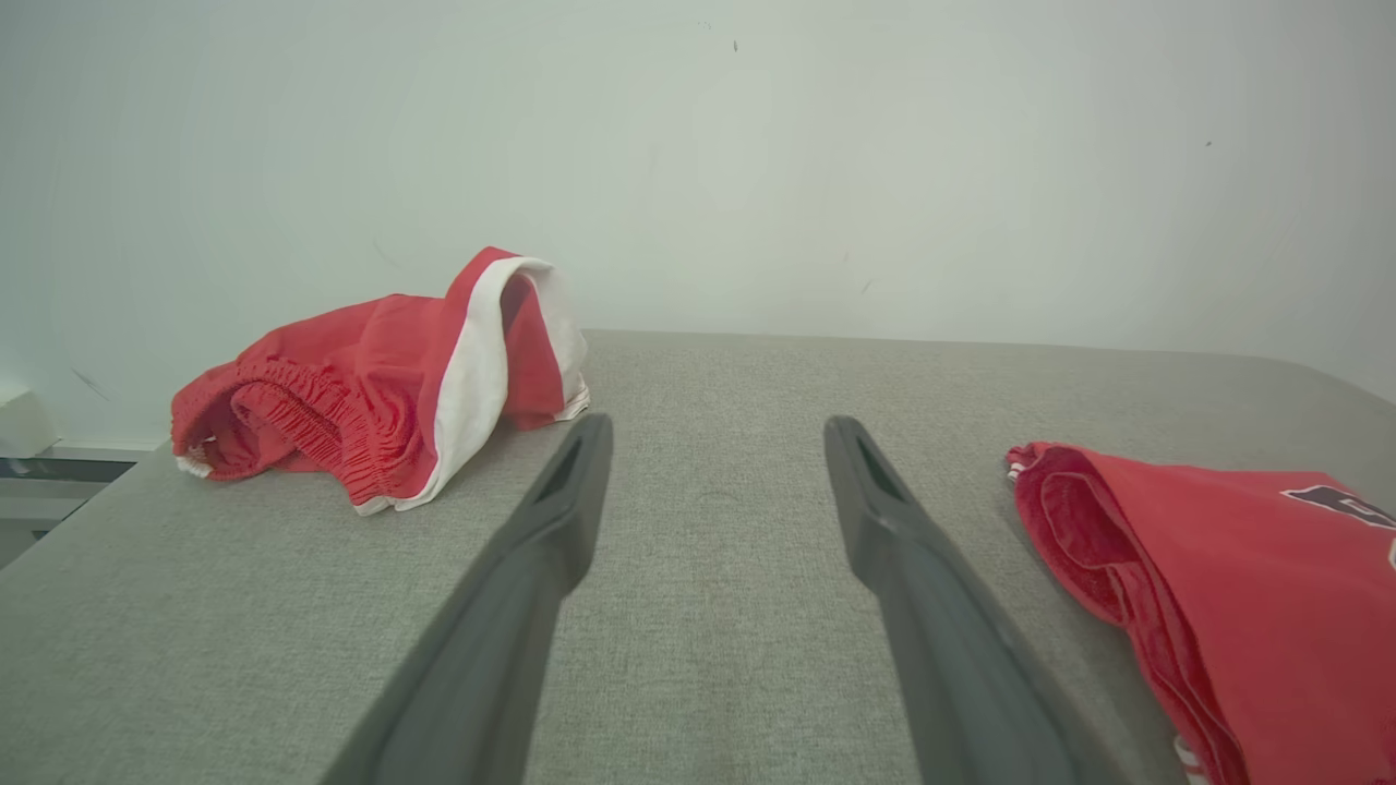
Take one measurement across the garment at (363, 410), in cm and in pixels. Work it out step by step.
Real size ~ 22.0 cm
Opposite edges: (197, 474), (576, 329)
Size in pixels = sqrt((576 - 197)**2 + (474 - 329)**2) = 406 px
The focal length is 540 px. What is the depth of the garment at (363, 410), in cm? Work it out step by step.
Distance from the camera = focal length * real size / size in pixels = 540 * 22.0 / 406 = 29.3 cm
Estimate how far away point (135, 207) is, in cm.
59.9
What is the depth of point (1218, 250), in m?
0.65
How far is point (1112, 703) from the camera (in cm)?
19.5
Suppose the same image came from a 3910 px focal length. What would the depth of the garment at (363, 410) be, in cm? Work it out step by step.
Distance from the camera = focal length * real size / size in pixels = 3910 * 22.0 / 406 = 211.9 cm
